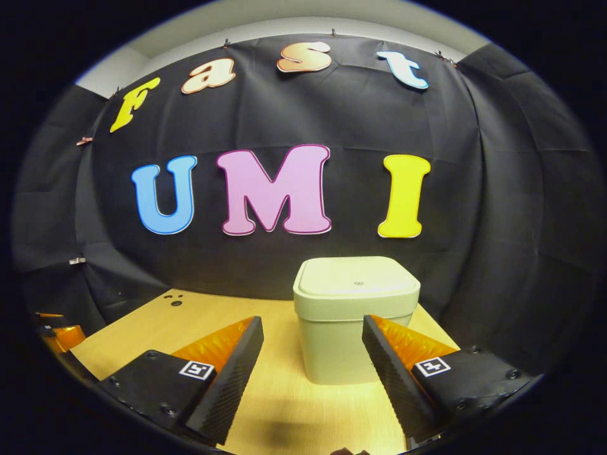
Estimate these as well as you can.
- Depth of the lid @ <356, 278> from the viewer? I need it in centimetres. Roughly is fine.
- Approximately 32 cm.
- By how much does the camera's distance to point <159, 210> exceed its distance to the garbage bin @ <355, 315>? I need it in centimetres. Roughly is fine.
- Approximately 36 cm.
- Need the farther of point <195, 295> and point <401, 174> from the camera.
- Point <195, 295>.
